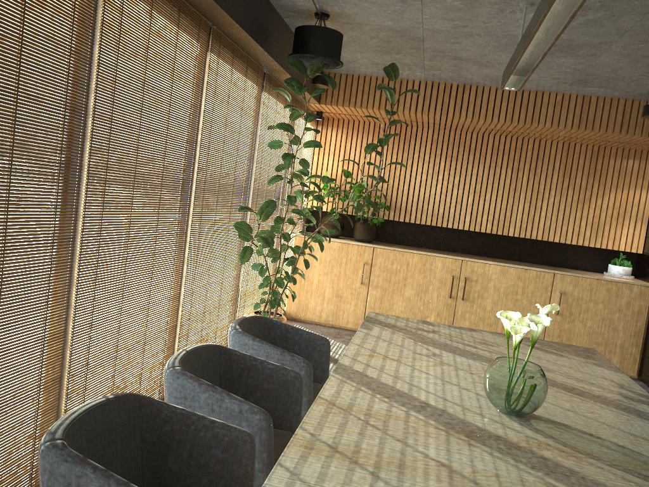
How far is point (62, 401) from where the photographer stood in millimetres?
3233

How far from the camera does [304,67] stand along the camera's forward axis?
201 inches

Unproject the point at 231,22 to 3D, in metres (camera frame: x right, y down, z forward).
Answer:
(-0.71, -1.68, 4.29)

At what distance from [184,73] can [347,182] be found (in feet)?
14.9

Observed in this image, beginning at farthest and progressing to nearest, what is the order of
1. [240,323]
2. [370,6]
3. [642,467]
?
[370,6] → [240,323] → [642,467]

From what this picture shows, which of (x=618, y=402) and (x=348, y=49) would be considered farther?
(x=348, y=49)

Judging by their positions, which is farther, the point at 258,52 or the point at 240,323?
the point at 258,52

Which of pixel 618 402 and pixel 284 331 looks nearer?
pixel 618 402

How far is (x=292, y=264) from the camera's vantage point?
6380 millimetres

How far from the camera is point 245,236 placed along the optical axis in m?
5.50

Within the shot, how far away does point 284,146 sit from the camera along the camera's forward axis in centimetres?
703

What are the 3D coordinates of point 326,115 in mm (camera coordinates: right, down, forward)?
(24, -1910, 8363)

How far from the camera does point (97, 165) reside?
126 inches

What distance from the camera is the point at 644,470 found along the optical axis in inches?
87.6

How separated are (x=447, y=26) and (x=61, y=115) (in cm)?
353

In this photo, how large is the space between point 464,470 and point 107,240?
2437 millimetres

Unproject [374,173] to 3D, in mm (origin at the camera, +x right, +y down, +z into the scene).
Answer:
(765, -1063, 8533)

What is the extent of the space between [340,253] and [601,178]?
3845mm

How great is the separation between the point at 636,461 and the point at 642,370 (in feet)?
19.2

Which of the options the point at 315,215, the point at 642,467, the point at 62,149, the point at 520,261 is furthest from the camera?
the point at 315,215

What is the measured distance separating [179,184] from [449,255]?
15.3 ft

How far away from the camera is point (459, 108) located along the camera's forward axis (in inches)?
282

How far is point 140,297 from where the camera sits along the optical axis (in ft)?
12.9
